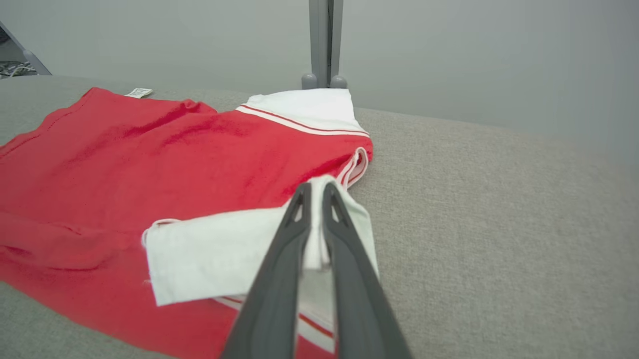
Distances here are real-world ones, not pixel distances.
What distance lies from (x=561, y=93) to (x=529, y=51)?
0.414ft

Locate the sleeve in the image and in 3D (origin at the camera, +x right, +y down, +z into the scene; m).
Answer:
[239, 255], at (-0.037, 0.037, 0.114)

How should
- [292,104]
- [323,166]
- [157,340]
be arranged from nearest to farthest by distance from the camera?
1. [157,340]
2. [323,166]
3. [292,104]

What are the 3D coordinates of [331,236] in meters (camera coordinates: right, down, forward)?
(0.004, 0.018, 0.075)

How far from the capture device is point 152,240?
12.6 cm

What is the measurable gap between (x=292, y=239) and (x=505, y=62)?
22.74 inches

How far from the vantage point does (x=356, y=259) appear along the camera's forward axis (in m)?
0.07

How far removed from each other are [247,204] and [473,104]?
553 millimetres

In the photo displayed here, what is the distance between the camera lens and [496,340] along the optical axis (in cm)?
15.4

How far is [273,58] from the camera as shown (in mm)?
566

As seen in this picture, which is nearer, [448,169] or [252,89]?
[448,169]

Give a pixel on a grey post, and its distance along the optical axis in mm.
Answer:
(321, 45), 523 mm

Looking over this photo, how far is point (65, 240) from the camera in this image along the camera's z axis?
6.89 inches

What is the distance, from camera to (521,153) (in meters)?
0.26

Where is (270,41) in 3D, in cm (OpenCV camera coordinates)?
(-10.6, -29.8, 53.6)

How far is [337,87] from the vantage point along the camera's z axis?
0.58 meters

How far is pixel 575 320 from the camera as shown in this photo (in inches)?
6.29

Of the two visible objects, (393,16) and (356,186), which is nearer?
(356,186)

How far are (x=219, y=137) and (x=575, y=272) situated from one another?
1.095ft
